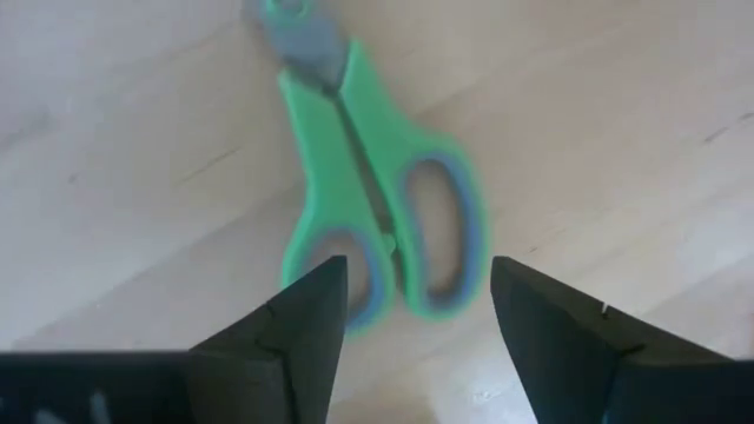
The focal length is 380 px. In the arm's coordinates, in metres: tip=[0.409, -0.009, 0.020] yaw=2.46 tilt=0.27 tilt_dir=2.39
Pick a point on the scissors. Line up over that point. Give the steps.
Scissors: pixel (333, 92)
Where the gripper would land: (390, 247)
Offset right in the image ~ -0.018 m
Offset up in the image ~ 0.049 m
Image right, in the arm's axes = (cos(yaw), sin(yaw)) = (cos(2.46), sin(2.46)) = (-0.777, 0.630)
Image up, in the arm's axes = (-sin(yaw), cos(yaw)) = (-0.630, -0.777)
Move = offset right * image right + offset up * image up = -0.018 * (-0.777, 0.630) + 0.049 * (-0.630, -0.777) = (-0.017, -0.049) m
New position = tip + move = (0.409, -0.009) + (-0.017, -0.049) = (0.392, -0.058) m
Distance to move = sqrt((-0.017)**2 + (-0.049)**2) = 0.052 m
Lined up before the move (within 0.02 m)? 0.052 >= 0.02, so no
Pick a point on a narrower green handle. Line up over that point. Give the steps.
Narrower green handle: pixel (336, 207)
Where the gripper would land: (390, 247)
Offset right in the image ~ -0.018 m
Offset up in the image ~ 0.015 m
Image right, in the arm's axes = (cos(yaw), sin(yaw)) = (cos(2.46), sin(2.46)) = (-0.777, 0.630)
Image up, in the arm's axes = (-sin(yaw), cos(yaw)) = (-0.630, -0.777)
Move = offset right * image right + offset up * image up = -0.018 * (-0.777, 0.630) + 0.015 * (-0.630, -0.777) = (0.005, -0.023) m
New position = tip + move = (0.409, -0.009) + (0.005, -0.023) = (0.414, -0.032) m
Distance to move = sqrt(0.005**2 + (-0.023)**2) = 0.024 m
Lined up before the move (within 0.02 m)? 0.024 >= 0.02, so no
